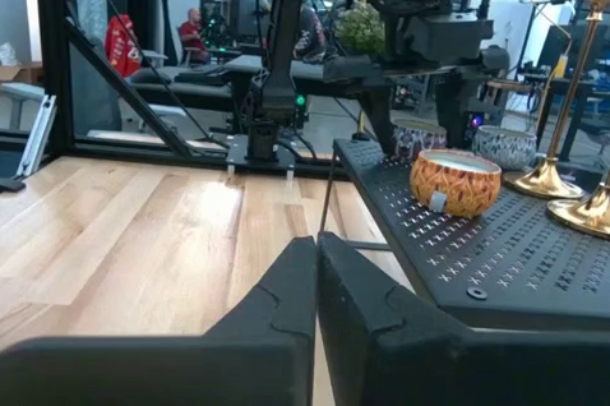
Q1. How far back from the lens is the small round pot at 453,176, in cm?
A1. 29.0

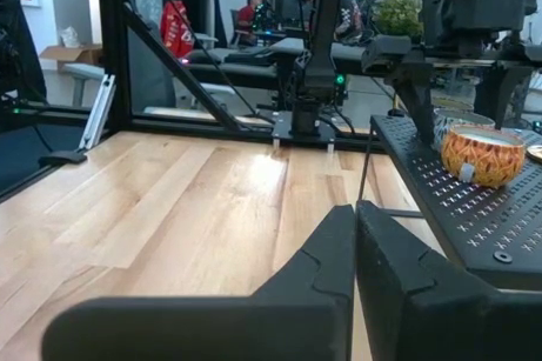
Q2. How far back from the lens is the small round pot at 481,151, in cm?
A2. 29.0

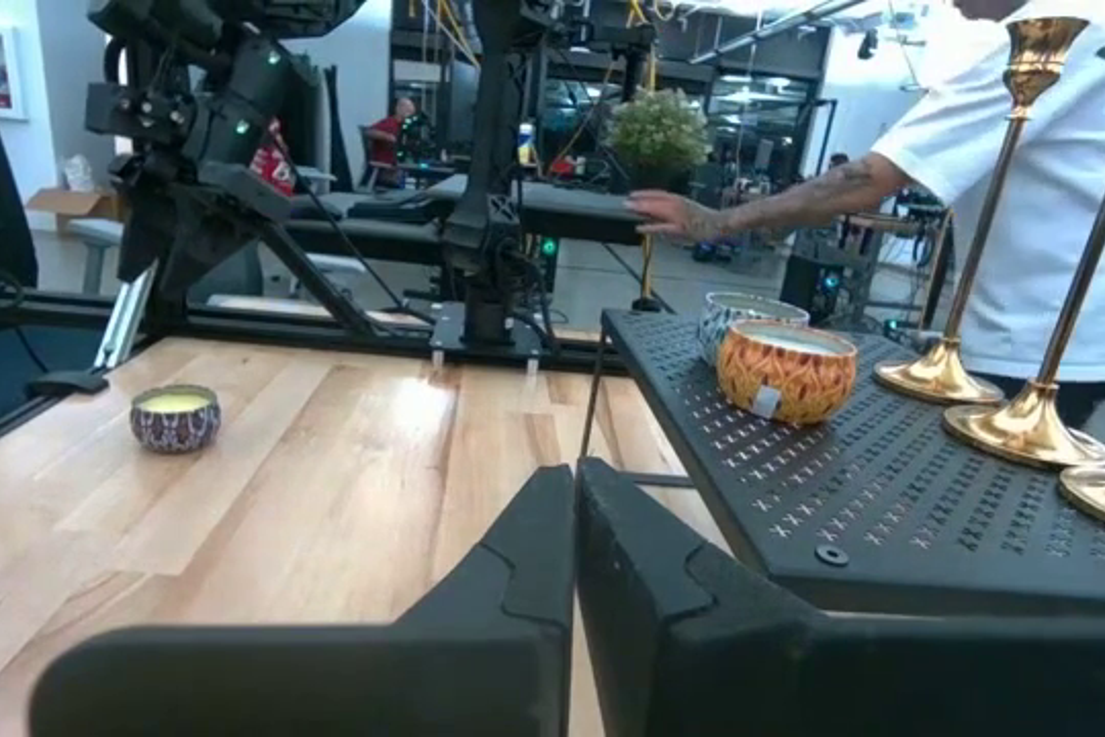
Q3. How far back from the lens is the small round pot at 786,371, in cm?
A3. 29.2

